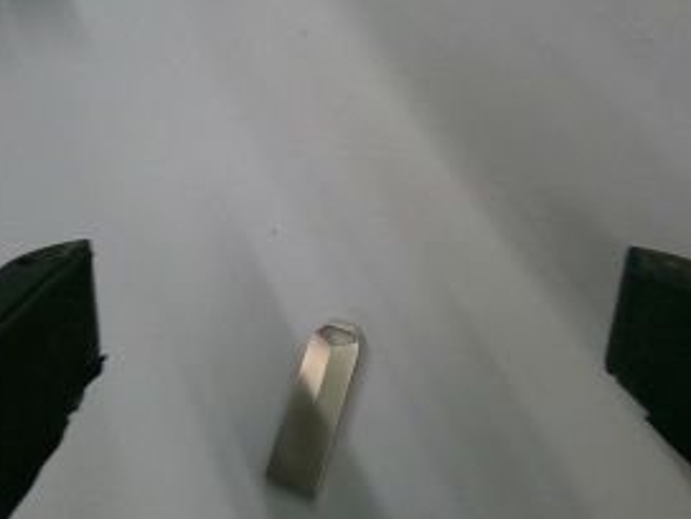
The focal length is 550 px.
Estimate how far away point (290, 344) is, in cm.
13.7
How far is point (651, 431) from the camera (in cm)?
11.8
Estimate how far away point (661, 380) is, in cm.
8.0
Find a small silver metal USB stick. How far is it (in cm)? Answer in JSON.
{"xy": [313, 413], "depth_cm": 12.6}
